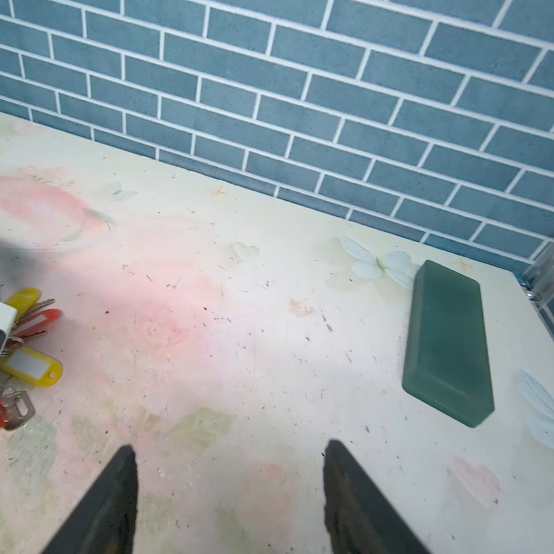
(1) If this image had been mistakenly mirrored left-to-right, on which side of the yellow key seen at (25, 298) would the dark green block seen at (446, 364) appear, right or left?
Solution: left
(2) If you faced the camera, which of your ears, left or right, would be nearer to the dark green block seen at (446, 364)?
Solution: left
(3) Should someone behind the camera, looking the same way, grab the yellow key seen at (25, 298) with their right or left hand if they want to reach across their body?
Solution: right
